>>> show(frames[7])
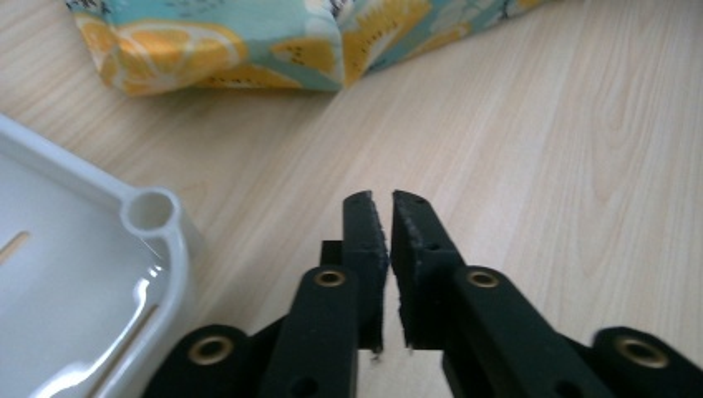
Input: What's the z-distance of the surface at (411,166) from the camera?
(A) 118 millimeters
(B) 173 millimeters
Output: (B)
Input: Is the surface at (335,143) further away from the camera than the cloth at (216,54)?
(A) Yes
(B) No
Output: (A)
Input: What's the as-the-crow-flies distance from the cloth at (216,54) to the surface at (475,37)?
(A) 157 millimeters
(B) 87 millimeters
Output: (A)
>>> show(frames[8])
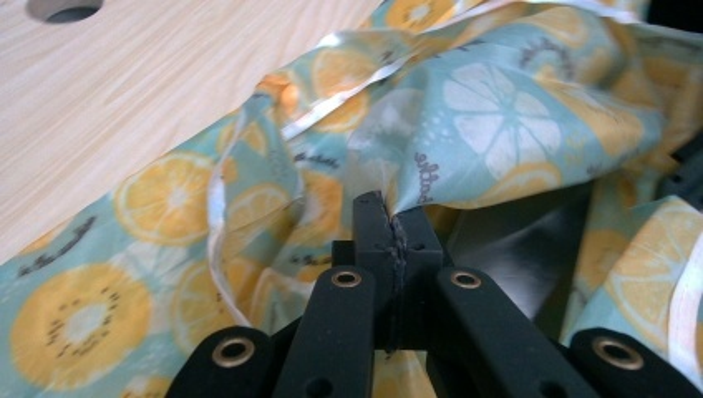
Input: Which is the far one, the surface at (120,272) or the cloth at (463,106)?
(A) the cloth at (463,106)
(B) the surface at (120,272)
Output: (B)
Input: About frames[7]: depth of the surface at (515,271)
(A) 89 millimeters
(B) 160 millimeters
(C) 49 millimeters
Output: (B)
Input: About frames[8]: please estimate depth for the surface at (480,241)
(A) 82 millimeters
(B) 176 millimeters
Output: (B)
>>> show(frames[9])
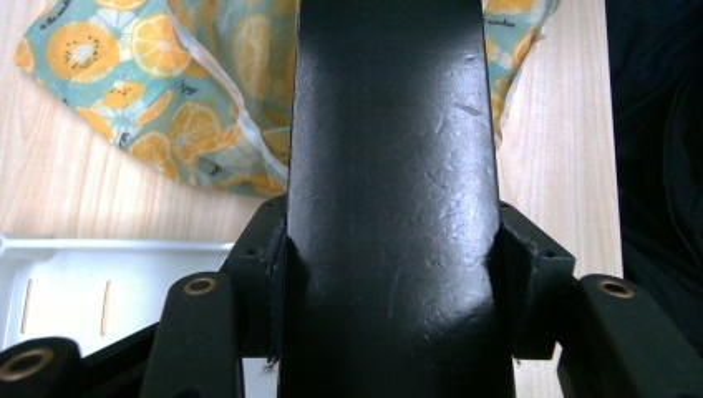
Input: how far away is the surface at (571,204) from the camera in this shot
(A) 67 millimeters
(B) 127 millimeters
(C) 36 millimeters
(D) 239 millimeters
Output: (D)
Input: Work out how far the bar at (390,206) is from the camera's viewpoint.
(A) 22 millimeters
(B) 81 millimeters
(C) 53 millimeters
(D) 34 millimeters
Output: (B)
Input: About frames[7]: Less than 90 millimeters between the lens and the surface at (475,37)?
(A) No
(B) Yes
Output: (A)
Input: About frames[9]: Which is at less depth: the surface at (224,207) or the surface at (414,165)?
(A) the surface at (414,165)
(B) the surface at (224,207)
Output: (A)
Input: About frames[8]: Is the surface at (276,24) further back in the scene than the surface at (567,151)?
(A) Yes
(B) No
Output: (A)
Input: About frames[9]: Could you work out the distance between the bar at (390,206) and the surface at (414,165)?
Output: 12 millimeters
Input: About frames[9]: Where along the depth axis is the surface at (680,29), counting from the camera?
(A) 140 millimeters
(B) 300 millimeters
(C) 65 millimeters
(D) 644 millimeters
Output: (B)
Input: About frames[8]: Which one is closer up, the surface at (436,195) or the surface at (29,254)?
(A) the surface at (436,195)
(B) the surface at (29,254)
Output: (A)
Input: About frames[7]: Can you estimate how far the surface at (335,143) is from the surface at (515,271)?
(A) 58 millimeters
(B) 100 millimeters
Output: (B)
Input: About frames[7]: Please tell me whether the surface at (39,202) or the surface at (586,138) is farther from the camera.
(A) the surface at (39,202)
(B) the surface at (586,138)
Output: (B)
